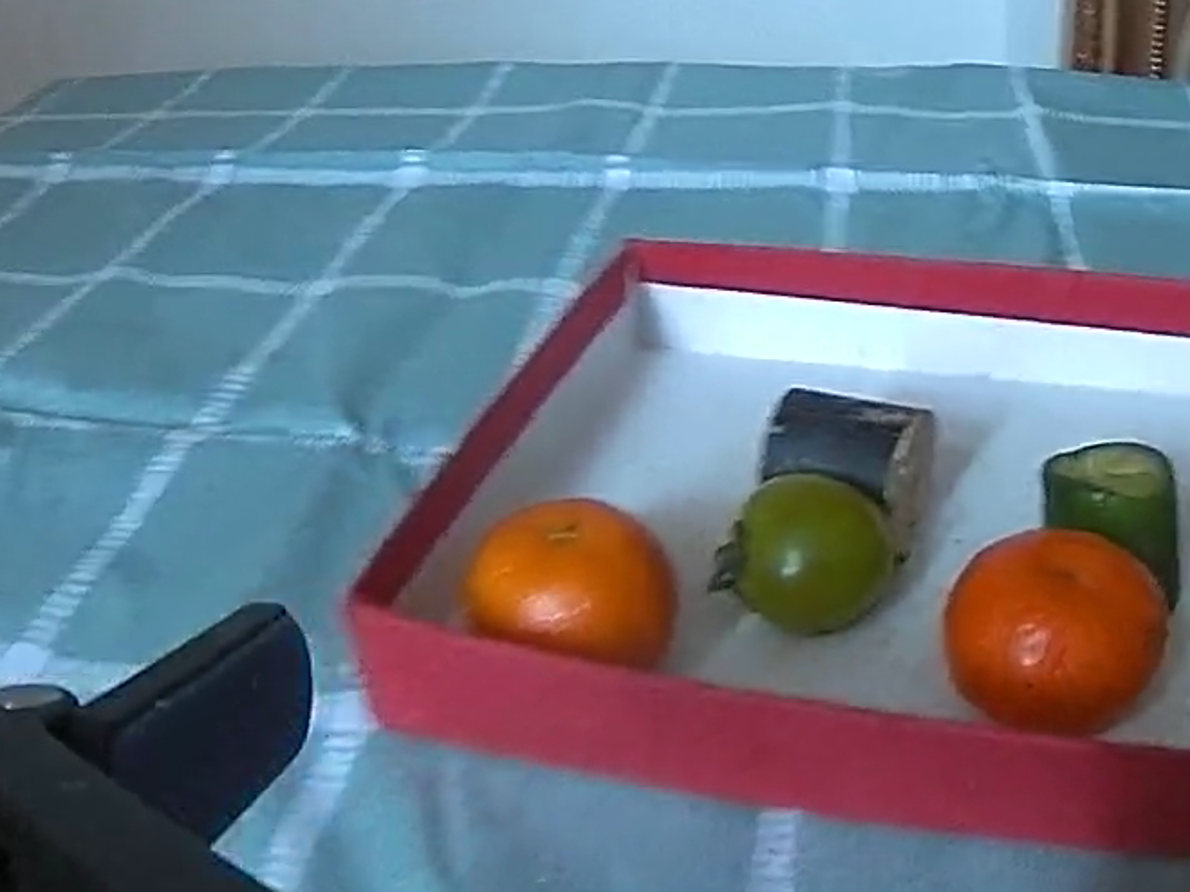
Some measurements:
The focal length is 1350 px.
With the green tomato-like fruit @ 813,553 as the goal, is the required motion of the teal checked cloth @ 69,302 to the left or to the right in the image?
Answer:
right
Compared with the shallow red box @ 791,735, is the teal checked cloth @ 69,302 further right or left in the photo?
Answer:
left
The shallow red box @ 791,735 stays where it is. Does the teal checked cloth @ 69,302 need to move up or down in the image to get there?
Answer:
down
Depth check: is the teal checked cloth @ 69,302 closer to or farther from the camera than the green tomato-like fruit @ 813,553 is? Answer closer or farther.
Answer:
farther
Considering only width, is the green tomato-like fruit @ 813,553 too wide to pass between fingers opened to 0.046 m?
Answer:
No
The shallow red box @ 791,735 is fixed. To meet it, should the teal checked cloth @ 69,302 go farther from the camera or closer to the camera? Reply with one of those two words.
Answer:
closer
